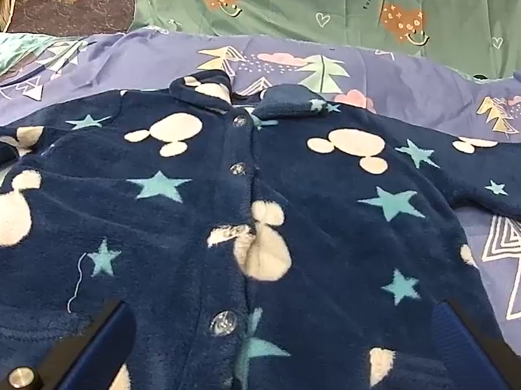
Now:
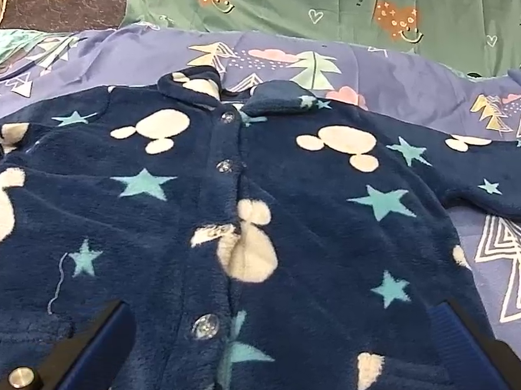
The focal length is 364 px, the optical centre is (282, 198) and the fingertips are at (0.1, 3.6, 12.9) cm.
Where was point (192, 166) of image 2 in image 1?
[206, 169]
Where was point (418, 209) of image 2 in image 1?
[427, 209]
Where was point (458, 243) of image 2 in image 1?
[465, 243]
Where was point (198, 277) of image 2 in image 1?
[215, 276]
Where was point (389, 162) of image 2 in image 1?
[398, 164]
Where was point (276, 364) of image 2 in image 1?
[292, 359]
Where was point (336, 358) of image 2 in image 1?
[348, 353]
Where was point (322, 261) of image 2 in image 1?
[333, 260]
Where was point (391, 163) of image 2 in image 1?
[400, 165]
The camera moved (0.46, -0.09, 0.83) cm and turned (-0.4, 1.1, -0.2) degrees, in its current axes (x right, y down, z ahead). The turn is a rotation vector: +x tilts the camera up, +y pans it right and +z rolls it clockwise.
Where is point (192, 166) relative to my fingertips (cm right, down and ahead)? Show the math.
Same point in image 1: (206, 169)
Lens distortion: small
With the camera's turn undone = (206, 169) rotated by (0.4, -1.1, 0.2) degrees = (199, 166)
Shift in x = 199 - 192 = 7 px, too small to triangulate
Depth: about 31.0 cm
Right of the camera: about -7.9 cm
Down from the camera: about -2.8 cm
Offset = (right, down, depth) - fingertips = (-7.9, -2.8, 31.0) - (0.1, 3.6, 12.9) = (-8.0, -6.4, 18.1) cm
Between the fingers? no
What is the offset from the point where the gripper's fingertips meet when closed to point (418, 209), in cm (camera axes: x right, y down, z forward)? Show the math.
Same point in image 1: (427, 209)
Lens distortion: small
With the camera's turn undone = (427, 209) rotated by (0.4, -1.1, 0.2) degrees = (419, 207)
Shift in y = 207 - 209 = -2 px, too small to triangulate
Depth: about 29.2 cm
Right of the camera: about 11.5 cm
Down from the camera: about 0.9 cm
Offset = (right, down, depth) - fingertips = (11.5, 0.9, 29.2) - (0.1, 3.6, 12.9) = (11.4, -2.7, 16.3) cm
Between the fingers? no
